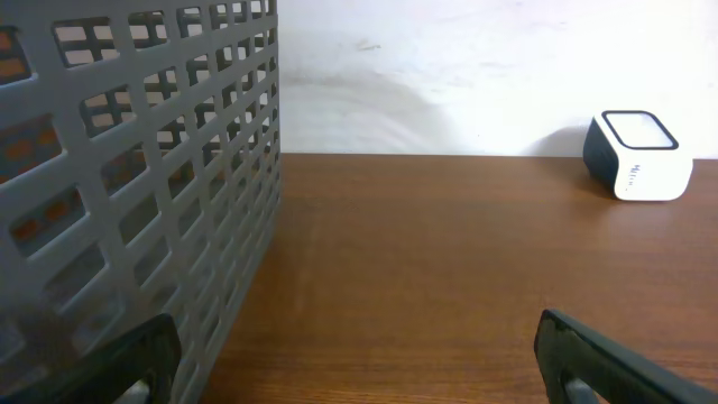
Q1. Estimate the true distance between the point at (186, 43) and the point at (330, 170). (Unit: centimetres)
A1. approx. 41.1 cm

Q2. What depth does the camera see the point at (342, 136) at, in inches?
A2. approx. 24.7 in

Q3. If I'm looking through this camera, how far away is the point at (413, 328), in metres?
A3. approx. 0.309 m

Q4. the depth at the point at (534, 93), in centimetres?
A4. approx. 56.3 cm

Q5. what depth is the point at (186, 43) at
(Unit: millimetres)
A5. approx. 173 mm

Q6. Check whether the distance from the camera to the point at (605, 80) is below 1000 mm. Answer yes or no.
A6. yes

